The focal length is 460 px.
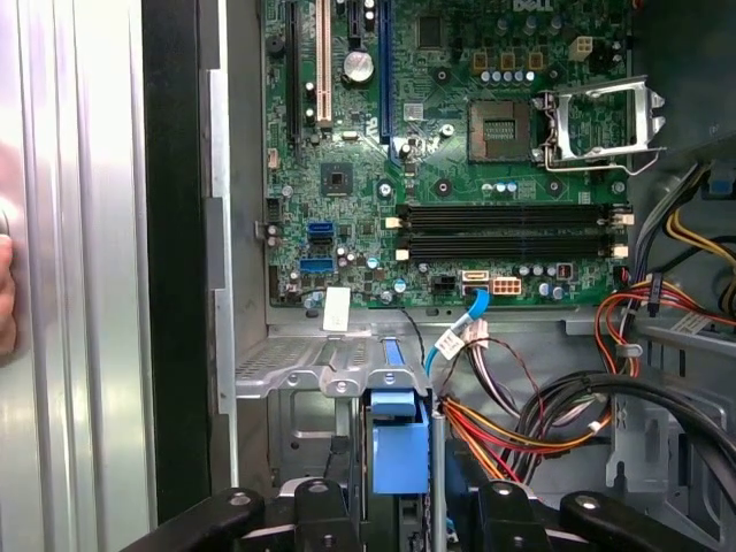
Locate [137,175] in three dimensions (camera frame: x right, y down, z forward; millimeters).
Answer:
(-168, -78, 329)

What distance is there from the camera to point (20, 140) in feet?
1.076

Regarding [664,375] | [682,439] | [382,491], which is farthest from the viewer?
[682,439]

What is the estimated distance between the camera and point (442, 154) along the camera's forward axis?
31.0 centimetres

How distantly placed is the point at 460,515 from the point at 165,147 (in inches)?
5.70

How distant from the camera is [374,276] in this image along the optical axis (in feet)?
1.020

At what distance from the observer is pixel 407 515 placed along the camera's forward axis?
178 millimetres

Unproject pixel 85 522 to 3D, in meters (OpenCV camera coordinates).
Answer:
(-0.212, 0.181, 0.338)

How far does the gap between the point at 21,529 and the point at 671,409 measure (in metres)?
0.448

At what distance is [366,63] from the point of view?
11.92 inches

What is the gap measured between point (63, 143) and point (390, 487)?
1.085 feet

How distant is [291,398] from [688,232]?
0.279m

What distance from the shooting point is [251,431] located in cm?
28.1

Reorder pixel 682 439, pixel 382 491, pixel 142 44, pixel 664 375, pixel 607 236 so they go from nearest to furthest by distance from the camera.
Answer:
1. pixel 142 44
2. pixel 382 491
3. pixel 664 375
4. pixel 607 236
5. pixel 682 439

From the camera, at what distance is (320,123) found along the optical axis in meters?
0.301

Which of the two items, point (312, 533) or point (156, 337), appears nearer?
point (312, 533)

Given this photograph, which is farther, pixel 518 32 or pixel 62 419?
pixel 62 419

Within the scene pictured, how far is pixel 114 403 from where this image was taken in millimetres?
334

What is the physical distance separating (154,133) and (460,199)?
0.208 m

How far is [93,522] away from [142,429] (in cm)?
8.0

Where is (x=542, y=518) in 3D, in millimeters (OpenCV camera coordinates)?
(41, 55, 105)

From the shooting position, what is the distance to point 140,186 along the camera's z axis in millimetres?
329

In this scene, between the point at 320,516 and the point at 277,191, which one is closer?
the point at 320,516
